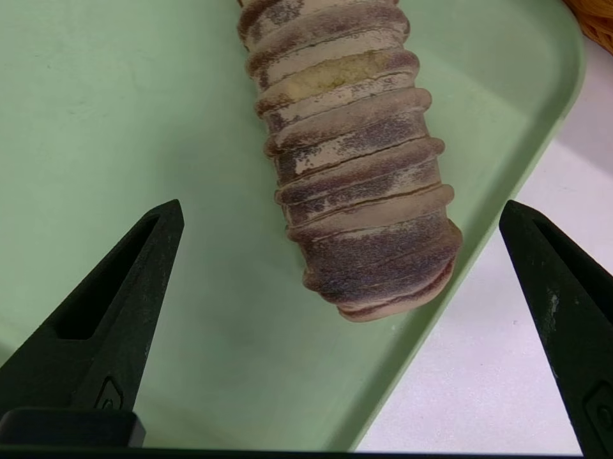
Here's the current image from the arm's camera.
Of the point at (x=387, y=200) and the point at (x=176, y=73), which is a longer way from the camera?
point at (x=176, y=73)
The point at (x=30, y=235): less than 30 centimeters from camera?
yep
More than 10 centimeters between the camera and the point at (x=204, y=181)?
yep
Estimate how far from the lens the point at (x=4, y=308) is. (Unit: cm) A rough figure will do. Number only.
19
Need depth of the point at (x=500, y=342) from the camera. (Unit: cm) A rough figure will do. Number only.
20
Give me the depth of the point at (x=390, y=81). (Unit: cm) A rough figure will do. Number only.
15
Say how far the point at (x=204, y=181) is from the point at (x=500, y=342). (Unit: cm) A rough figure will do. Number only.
16
